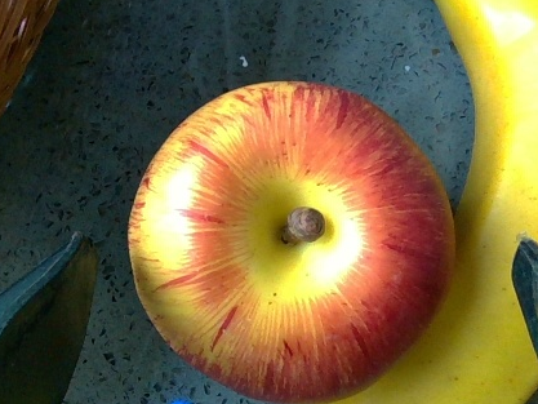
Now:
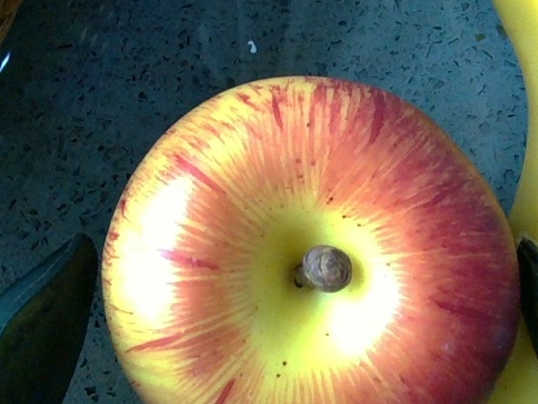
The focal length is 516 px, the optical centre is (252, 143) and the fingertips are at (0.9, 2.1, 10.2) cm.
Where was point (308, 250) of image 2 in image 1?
[291, 210]
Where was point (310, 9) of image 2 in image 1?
[292, 29]
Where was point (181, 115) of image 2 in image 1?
[184, 120]
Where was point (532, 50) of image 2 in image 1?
[475, 62]
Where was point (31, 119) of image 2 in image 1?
[54, 125]
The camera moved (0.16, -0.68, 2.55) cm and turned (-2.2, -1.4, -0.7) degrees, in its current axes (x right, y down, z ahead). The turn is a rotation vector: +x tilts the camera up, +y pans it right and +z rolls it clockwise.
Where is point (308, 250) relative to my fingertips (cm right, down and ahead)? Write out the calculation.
In image 1: (291, 210)
Lens distortion: small
With the camera's turn undone = (291, 210) rotated by (2.2, 1.4, 0.7) degrees = (303, 191)
Disparity in y = 191 − 250 = -59 px
Pixels from centre = 191 − 143 = 48 px
Depth = (focal length × move down − pixels from centre × move ahead) / disparity = (516 × (-0.68) − 48 × 2.55) / (-59) = (-350.88 − 122.4) / (-59) = -473.28 / (-59) = 8.0 cm
Right of the camera = (x − centre x) × depth / focal length = (308 − 252) × 8.0 / 516 = 0.9 cm
Down from the camera = (y − centre y) × depth / focal length = (250 − 143) × 8.0 / 516 = 1.7 cm
Offset = (right, down, depth) − fingertips = (0.9, 1.7, 8.0) − (0.9, 2.1, 10.2) = (0.0, -0.4, -2.2) cm
Between the fingers? maybe
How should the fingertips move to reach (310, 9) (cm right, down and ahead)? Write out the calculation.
In image 1: (292, 29)
Lens distortion: small
With the camera's turn undone = (292, 29) rotated by (2.2, 1.4, 0.7) degrees = (307, 8)
Disparity in x = 307 − 310 = -3 px, too small to triangulate
Depth ≈ 15.4 cm
Right of the camera = (x − centre x) × depth / focal length = (310 − 252) × 15.4 / 516 = 1.7 cm
Down from the camera = (y − centre y) × depth / focal length = (9 − 143) × 15.4 / 516 = -4.0 cm
Offset = (right, down, depth) − fingertips = (1.7, -4.0, 15.4) − (0.9, 2.1, 10.2) = (0.8, -6.1, 5.2) cm
Between the fingers? no
